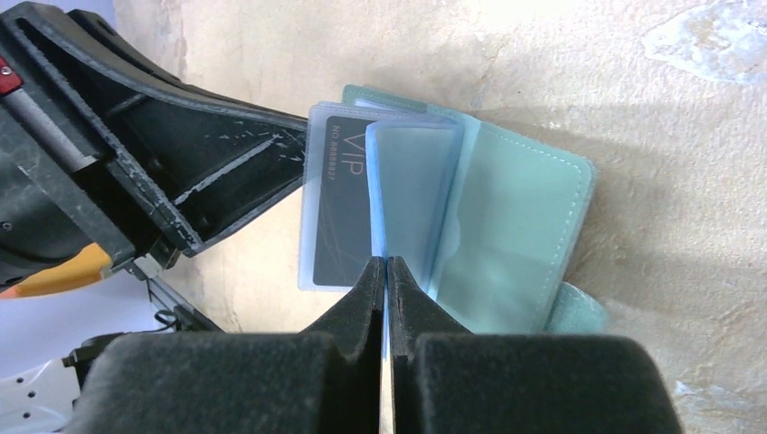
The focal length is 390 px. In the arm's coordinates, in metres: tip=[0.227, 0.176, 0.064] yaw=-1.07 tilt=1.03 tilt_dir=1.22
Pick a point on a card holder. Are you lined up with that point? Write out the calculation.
Card holder: at (517, 198)
Going straight down, the gripper lands at: (456, 244)
Gap right in the picture: about 0.028 m
Gap up in the picture: about 0.024 m
Picture right, in the arm's axes = (cos(yaw), sin(yaw)) = (cos(-1.07), sin(-1.07)) = (0.480, -0.877)
Picture up, in the arm's axes = (-sin(yaw), cos(yaw)) = (0.877, 0.480)
Move = gap right * picture right + gap up * picture up = 0.028 * (0.480, -0.877) + 0.024 * (0.877, 0.480) = (0.034, -0.013) m
Target = tip + move = (0.227, 0.176) + (0.034, -0.013) = (0.261, 0.163) m
Distance to move = sqrt(0.034^2 + (-0.013)^2) = 0.036 m
Lined up (within 0.02 m)? 0.036 >= 0.02, so no
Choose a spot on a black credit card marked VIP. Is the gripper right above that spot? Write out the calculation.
Black credit card marked VIP: at (342, 252)
Going straight down, the gripper lands at: (456, 244)
Gap right in the picture: about -0.044 m
Gap up in the picture: about -0.007 m
Picture right, in the arm's axes = (cos(yaw), sin(yaw)) = (cos(-1.07), sin(-1.07)) = (0.480, -0.877)
Picture up, in the arm's axes = (-sin(yaw), cos(yaw)) = (0.877, 0.480)
Move = gap right * picture right + gap up * picture up = -0.044 * (0.480, -0.877) + (-0.007) * (0.877, 0.480) = (-0.027, 0.035) m
Target = tip + move = (0.227, 0.176) + (-0.027, 0.035) = (0.200, 0.211) m
Distance to move = sqrt((-0.027)^2 + 0.035^2) = 0.044 m
Lined up (within 0.02 m)? 0.044 >= 0.02, so no
